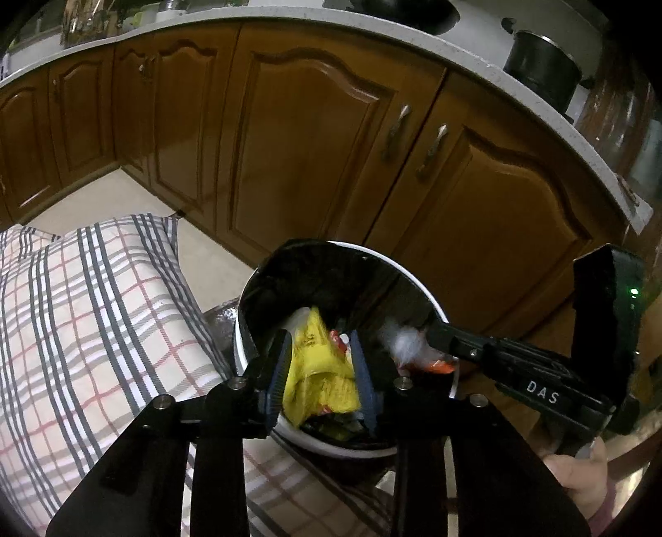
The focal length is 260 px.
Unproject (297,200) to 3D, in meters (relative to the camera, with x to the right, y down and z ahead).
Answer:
(-0.050, -0.165, 0.577)

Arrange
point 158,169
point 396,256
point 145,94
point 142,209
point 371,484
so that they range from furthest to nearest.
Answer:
point 142,209 → point 158,169 → point 145,94 → point 396,256 → point 371,484

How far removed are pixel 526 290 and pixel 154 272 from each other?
619 millimetres

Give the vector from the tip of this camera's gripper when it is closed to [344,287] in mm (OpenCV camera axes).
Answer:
(30, -17, 163)

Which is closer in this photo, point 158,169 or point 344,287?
point 344,287

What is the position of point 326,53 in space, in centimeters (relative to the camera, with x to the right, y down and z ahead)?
(1.4, -39.6, 33.7)

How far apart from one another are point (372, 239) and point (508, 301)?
1.109 feet

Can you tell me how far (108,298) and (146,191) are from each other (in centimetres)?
108.7

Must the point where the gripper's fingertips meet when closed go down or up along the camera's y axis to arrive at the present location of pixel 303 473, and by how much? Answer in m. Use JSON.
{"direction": "down", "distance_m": 0.094}

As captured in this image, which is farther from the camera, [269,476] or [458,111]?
[458,111]

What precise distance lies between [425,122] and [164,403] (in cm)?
46.8

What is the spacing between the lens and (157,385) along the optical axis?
14.2 centimetres

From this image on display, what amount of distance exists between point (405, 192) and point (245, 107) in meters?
0.406

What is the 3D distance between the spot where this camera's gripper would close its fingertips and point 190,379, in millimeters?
98

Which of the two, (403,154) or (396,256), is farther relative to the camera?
(396,256)

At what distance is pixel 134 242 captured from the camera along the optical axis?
0.710 ft

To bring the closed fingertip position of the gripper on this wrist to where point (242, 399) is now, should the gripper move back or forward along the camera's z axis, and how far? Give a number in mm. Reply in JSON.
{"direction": "back", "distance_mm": 56}

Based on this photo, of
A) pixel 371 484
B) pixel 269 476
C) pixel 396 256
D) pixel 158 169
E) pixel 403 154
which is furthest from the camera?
pixel 158 169

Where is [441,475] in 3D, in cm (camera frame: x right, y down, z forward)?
(3.1, 5.1, 4.3)

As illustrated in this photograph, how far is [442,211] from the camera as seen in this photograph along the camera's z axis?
42.2cm

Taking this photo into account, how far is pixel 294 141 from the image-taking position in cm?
48.7

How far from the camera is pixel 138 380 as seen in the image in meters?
0.139

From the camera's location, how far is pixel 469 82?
0.262m

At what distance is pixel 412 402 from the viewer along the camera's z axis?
72 mm

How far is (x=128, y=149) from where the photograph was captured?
0.854 meters

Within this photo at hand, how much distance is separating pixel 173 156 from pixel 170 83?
0.884 feet

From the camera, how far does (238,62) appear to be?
41.4 cm
